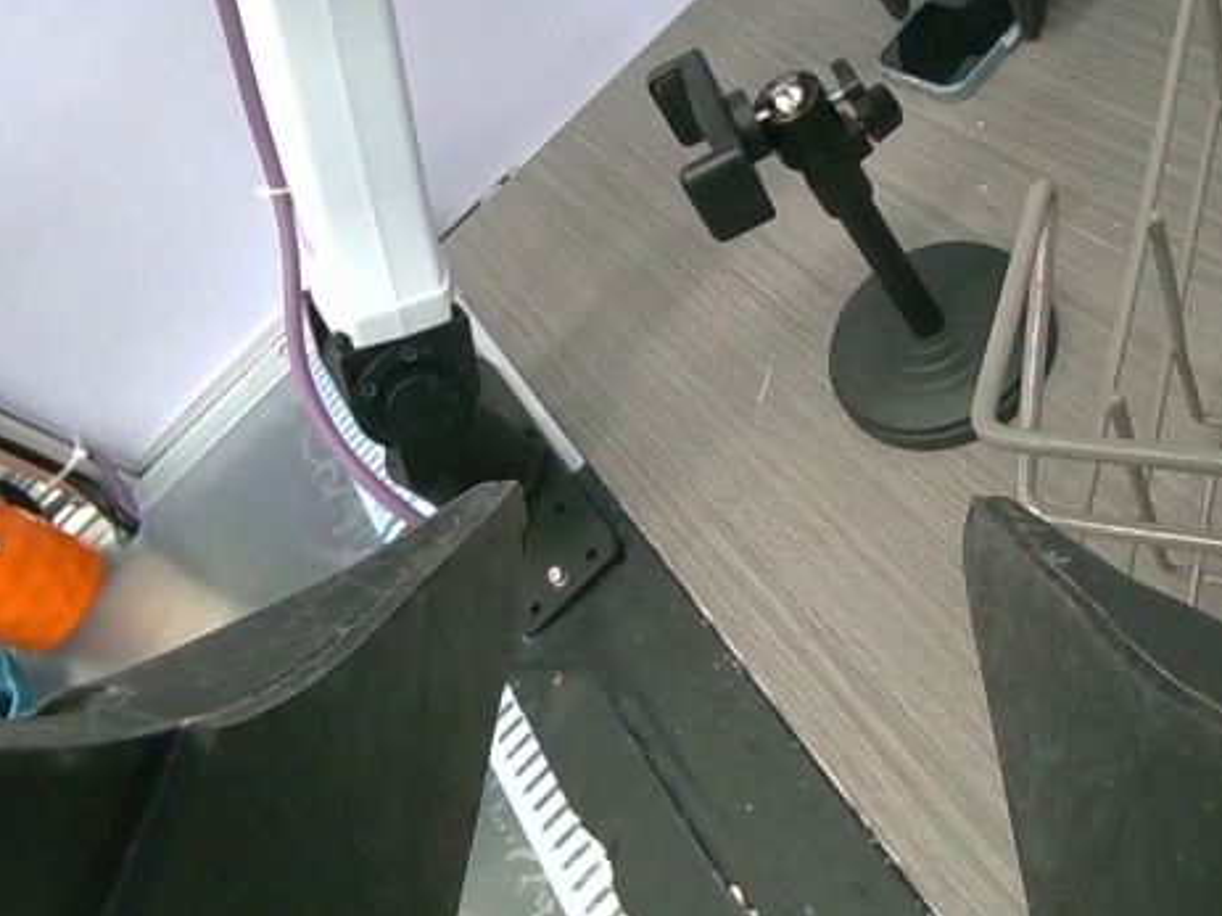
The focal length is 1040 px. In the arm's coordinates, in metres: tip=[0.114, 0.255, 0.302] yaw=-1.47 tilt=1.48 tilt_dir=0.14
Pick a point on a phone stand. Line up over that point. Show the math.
Phone stand: pixel (909, 336)
Spot straight below the gripper: (1124, 858)
Offset right in the image ≈ -0.053 m
Offset up in the image ≈ 0.233 m
Image right, in the arm's axes = (cos(yaw), sin(yaw)) = (cos(-1.47), sin(-1.47)) = (0.101, -0.995)
Image up, in the arm's axes = (-sin(yaw), cos(yaw)) = (0.995, 0.101)
Move = offset right × image right + offset up × image up = -0.053 × (0.101, -0.995) + 0.233 × (0.995, 0.101) = (0.226, 0.076) m
Target = tip + move = (0.114, 0.255) + (0.226, 0.076) = (0.340, 0.331) m
Length of the move = √(0.226² + 0.076²) = 0.238 m
Lined up to begin with (within 0.02 m)? 0.238 ≥ 0.02, so no
